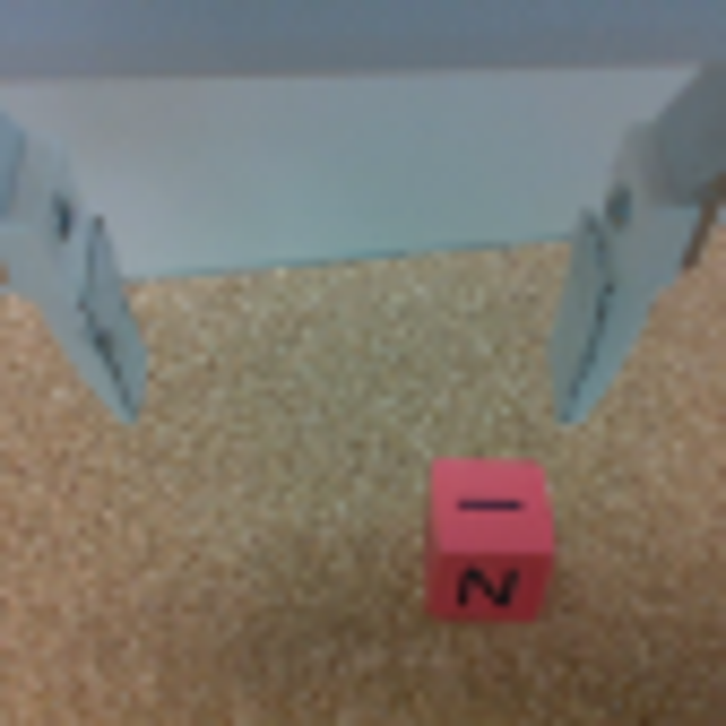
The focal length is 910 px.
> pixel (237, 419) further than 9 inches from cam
yes
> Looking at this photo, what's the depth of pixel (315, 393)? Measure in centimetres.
approximately 34.7 centimetres
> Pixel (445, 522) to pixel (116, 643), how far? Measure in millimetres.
approximately 103 millimetres
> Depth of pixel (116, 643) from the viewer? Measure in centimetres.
approximately 27.0 centimetres
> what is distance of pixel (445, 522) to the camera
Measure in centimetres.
approximately 26.7 centimetres
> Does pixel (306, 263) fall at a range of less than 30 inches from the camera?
yes
